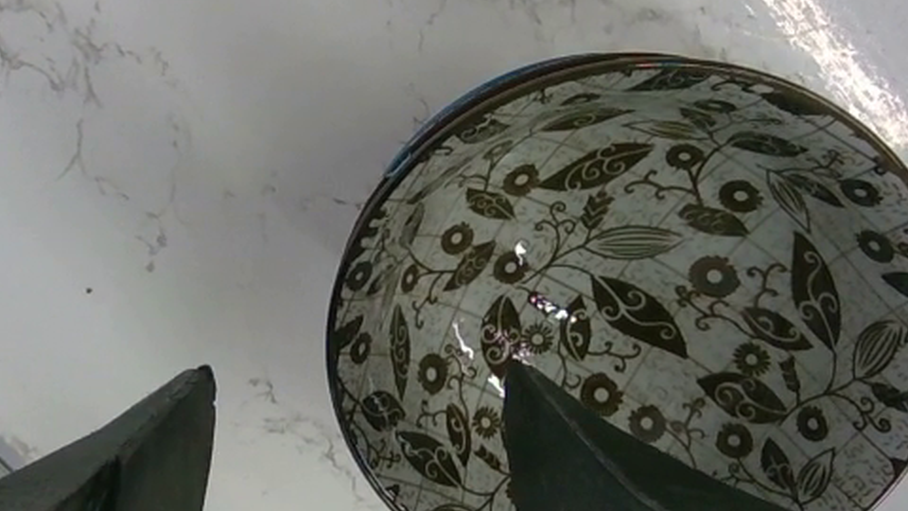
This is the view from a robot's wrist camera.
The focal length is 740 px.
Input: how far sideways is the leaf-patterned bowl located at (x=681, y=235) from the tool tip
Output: 77 millimetres right
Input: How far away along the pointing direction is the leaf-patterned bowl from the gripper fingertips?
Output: 41 millimetres
